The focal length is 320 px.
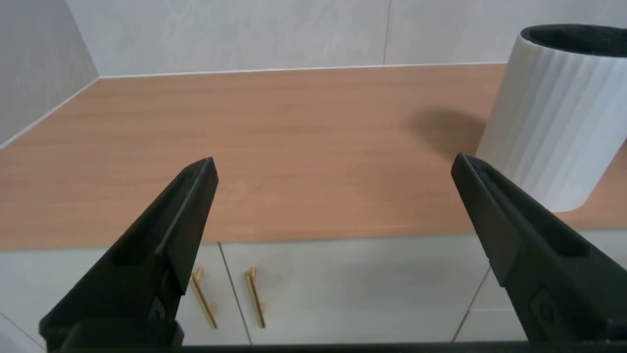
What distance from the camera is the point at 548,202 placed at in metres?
0.418

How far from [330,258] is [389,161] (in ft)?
0.617

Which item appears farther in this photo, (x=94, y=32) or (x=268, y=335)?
(x=94, y=32)

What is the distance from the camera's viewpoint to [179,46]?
82.4cm

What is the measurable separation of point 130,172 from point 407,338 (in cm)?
59.1

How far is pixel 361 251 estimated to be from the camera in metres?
0.441

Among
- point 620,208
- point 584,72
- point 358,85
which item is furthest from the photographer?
point 358,85

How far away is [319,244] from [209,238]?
5.59 inches

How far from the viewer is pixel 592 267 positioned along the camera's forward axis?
7.4cm

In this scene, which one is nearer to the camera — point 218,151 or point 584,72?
point 584,72

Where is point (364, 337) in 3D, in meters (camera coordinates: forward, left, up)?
(0.624, -0.103, -0.314)

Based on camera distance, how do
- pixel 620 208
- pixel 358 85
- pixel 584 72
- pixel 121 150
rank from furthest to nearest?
1. pixel 358 85
2. pixel 121 150
3. pixel 620 208
4. pixel 584 72

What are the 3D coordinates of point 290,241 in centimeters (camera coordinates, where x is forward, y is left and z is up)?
(41.5, 2.9, -8.2)

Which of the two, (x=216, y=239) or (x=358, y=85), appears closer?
(x=216, y=239)

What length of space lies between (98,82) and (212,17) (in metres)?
0.353

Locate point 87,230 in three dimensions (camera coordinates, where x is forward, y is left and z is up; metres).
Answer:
(0.416, 0.296, -0.069)

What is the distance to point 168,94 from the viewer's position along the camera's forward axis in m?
0.762

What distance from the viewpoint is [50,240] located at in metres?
0.405

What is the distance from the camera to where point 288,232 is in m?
0.402

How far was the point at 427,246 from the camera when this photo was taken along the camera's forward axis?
1.458 ft

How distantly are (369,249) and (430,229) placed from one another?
0.279ft

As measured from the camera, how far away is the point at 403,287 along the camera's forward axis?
20.36 inches

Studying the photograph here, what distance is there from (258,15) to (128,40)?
33.9 cm
